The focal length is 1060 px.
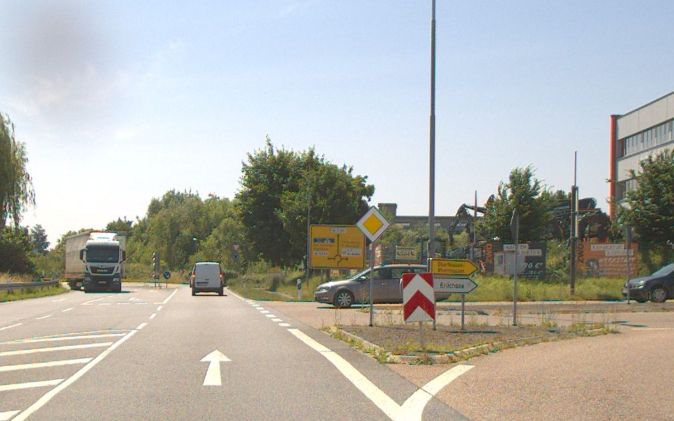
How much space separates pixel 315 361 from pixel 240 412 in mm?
5837

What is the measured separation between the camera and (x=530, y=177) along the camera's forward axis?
179 feet

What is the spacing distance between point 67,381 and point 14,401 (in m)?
2.04

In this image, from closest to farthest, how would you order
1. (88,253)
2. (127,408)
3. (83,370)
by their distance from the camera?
1. (127,408)
2. (83,370)
3. (88,253)

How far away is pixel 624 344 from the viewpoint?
21513 mm

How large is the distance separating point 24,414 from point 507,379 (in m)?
6.73

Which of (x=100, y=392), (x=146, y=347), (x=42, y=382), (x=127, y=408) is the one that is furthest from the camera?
(x=146, y=347)

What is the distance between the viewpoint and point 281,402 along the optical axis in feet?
39.1

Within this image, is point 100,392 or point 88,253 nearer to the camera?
point 100,392

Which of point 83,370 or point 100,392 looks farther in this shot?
point 83,370

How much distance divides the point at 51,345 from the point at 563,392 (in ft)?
35.3

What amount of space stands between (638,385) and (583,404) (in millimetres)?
2367

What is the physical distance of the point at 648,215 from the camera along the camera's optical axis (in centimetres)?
5465

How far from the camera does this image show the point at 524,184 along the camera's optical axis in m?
54.4

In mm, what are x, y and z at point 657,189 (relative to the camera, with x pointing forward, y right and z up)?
(54274, 15822, 964)

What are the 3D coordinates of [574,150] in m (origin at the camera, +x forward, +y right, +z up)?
(57.24, 12.46, 2.94)

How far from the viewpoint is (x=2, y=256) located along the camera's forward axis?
2864 inches

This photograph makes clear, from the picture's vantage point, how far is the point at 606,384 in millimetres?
14234

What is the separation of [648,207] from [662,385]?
137ft

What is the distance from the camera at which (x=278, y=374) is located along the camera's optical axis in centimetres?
1498

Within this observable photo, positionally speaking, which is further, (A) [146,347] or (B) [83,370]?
(A) [146,347]

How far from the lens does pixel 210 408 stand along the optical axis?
1137 centimetres

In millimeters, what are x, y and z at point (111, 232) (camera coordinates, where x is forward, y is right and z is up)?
(72763, -15728, -1479)
